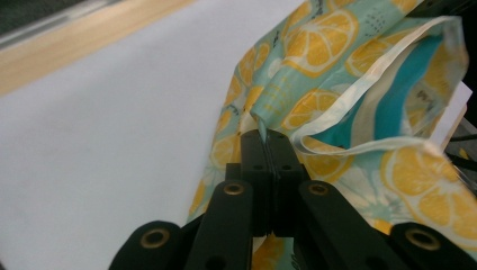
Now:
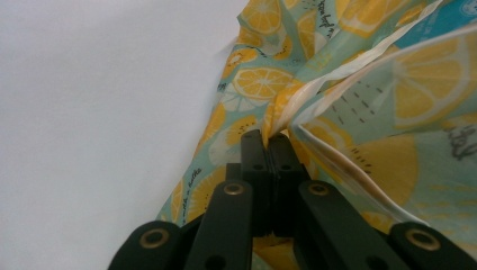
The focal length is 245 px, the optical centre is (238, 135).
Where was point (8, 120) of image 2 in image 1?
[52, 202]
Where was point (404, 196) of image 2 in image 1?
hidden
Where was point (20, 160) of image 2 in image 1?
[62, 231]
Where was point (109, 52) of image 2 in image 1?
[119, 135]
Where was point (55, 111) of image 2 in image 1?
[84, 189]
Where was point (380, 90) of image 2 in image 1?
hidden
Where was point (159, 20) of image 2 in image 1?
[154, 102]
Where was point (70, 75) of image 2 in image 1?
[92, 159]
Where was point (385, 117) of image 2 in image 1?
hidden
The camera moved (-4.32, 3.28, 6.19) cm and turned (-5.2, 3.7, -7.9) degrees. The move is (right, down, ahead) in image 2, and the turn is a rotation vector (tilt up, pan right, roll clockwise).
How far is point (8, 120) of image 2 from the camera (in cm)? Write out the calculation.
Match in image 1: (52, 202)
Lens distortion: small
Without the rotation = (52, 202) rotated by (5.2, -3.7, 7.9) degrees = (23, 154)
Disparity in y = 154 - 120 = 34 px
Pixels from centre = 154 - 135 = 19 px
Depth = (focal length × move down - pixels from centre × move ahead) / disparity = (245 × 3.28 - 19 × 6.19) / 34 = (803.6 - 117.61) / 34 = 685.99 / 34 = 20.2 cm
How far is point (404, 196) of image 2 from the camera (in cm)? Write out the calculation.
Match in image 1: hidden, so can't triangulate
Estimated depth ≈ 9.1 cm
